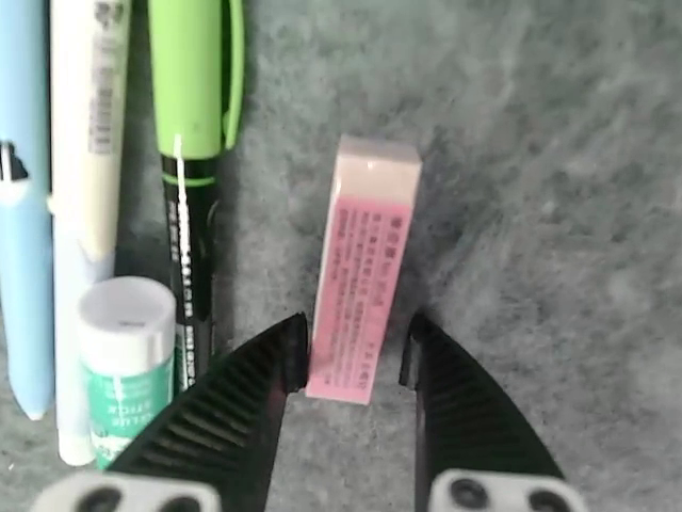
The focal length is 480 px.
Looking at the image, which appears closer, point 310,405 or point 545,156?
point 545,156

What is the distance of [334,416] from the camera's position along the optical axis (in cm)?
13.6

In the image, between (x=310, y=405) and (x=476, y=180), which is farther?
(x=310, y=405)

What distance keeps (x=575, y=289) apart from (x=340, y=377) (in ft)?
0.196

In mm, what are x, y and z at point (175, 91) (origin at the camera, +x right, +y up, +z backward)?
(-32, 30, -88)

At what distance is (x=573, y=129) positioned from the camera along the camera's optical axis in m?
0.096

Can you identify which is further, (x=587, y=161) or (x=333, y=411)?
(x=333, y=411)

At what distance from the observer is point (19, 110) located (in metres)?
0.090

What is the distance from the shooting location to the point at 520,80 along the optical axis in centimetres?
9.2

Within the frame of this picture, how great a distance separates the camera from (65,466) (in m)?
0.153

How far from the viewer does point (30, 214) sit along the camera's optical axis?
10.1cm

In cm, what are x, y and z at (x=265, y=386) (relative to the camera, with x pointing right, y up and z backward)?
(-1.8, -2.7, -9.9)

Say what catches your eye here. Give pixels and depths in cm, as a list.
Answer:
- pink eraser (364, 268): 9.7 cm
- green highlighter (193, 75): 8.7 cm

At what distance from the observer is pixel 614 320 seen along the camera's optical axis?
0.117 metres

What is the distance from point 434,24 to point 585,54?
0.029 meters

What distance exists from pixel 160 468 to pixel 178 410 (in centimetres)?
1.4

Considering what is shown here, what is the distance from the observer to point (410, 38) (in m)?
0.090

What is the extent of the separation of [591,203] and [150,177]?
0.313 ft
